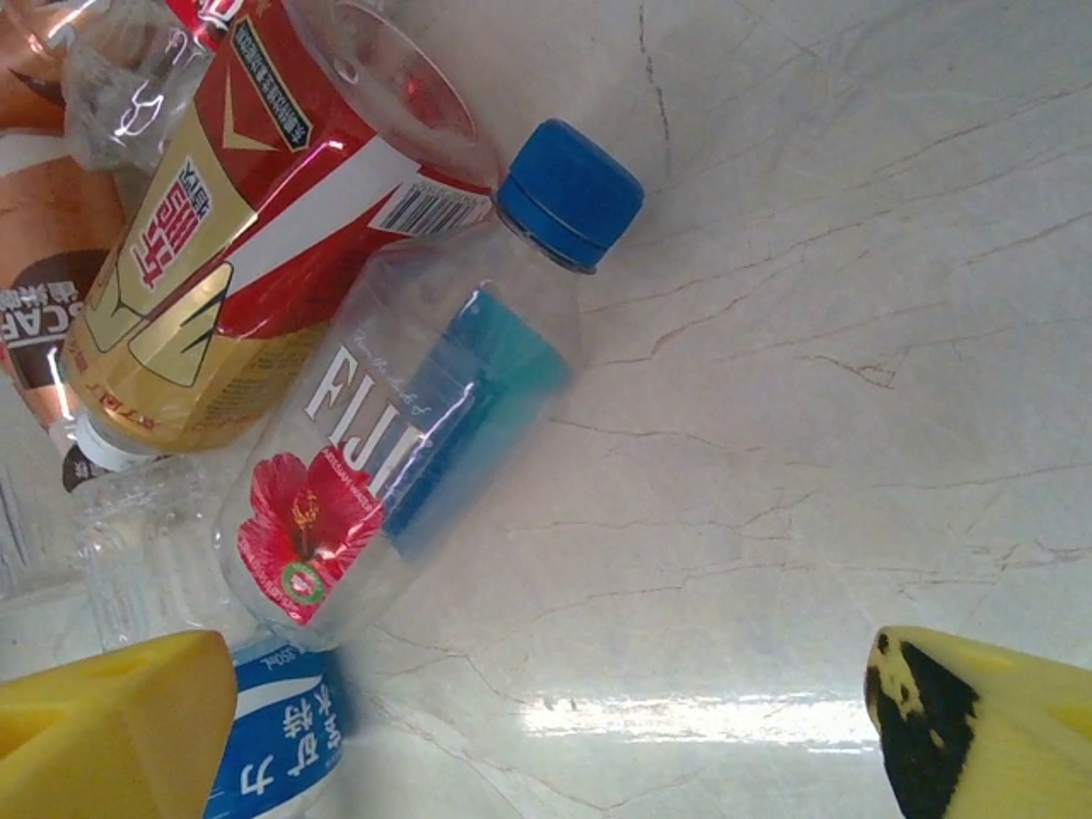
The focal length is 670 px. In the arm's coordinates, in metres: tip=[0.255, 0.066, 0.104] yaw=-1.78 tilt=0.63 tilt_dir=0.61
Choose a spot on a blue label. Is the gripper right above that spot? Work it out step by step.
Blue label: at (285, 737)
Going straight down, the gripper lands at: (719, 529)
Offset right in the picture ≈ -0.132 m
Offset up in the picture ≈ -0.074 m
Picture right, in the arm's axes = (cos(yaw), sin(yaw)) = (cos(-1.78), sin(-1.78)) = (-0.208, -0.978)
Picture up, in the arm's axes = (-sin(yaw), cos(yaw)) = (0.978, -0.208)
Move = offset right × picture right + offset up × picture up = -0.132 × (-0.208, -0.978) + (-0.074) × (0.978, -0.208) = (-0.045, 0.144) m
Goal = tip + move = (0.255, 0.066) + (-0.045, 0.144) = (0.210, 0.210) m
Length of the move = √((-0.045)² + 0.144²) = 0.151 m
Lined up (within 0.02 m)? 0.151 ≥ 0.02, so no
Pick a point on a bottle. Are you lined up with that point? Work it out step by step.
Bottle: at (449, 348)
Going straight down, the gripper lands at: (719, 529)
Offset right in the picture ≈ -0.049 m
Offset up in the picture ≈ 0.048 m
Picture right, in the arm's axes = (cos(yaw), sin(yaw)) = (cos(-1.78), sin(-1.78)) = (-0.208, -0.978)
Picture up, in the arm's axes = (-sin(yaw), cos(yaw)) = (0.978, -0.208)
Move = offset right × picture right + offset up × picture up = -0.049 × (-0.208, -0.978) + 0.048 × (0.978, -0.208) = (0.057, 0.038) m
Goal = tip + move = (0.255, 0.066) + (0.057, 0.038) = (0.312, 0.104) m
Length of the move = √(0.057² + 0.038²) = 0.069 m
Lined up (within 0.02 m)? 0.069 ≥ 0.02, so no
